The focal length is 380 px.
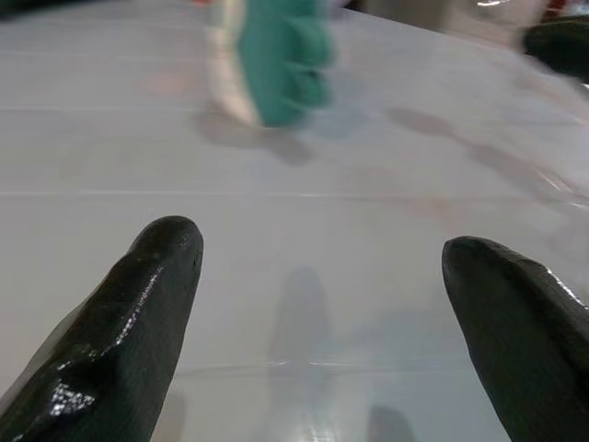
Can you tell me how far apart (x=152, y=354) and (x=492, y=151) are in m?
0.288

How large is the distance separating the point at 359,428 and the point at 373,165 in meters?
0.171

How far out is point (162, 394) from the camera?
2.95 inches

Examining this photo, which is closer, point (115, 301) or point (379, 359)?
point (115, 301)

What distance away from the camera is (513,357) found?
72mm

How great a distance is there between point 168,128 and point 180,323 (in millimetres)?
227

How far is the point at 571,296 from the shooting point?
0.227 ft

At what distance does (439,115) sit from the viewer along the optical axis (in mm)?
322

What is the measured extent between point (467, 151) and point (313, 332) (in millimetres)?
198

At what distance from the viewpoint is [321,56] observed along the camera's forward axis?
0.738ft

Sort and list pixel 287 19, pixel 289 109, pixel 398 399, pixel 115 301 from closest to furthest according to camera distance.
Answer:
pixel 115 301
pixel 398 399
pixel 287 19
pixel 289 109

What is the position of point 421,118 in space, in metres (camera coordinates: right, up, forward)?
(0.107, 0.085, 0.314)

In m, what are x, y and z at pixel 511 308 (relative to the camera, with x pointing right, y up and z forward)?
(0.043, -0.018, 0.073)

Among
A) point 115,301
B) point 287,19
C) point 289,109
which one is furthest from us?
point 289,109

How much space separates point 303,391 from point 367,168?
0.519ft

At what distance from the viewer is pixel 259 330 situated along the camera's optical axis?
0.158 metres

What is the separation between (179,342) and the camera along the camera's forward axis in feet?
0.275

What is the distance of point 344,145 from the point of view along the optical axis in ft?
0.901

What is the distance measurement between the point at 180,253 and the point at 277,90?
7.40 inches

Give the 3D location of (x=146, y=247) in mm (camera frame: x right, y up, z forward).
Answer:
(-31, -6, 79)

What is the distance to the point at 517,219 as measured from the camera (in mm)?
225

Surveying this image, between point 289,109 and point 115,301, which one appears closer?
point 115,301
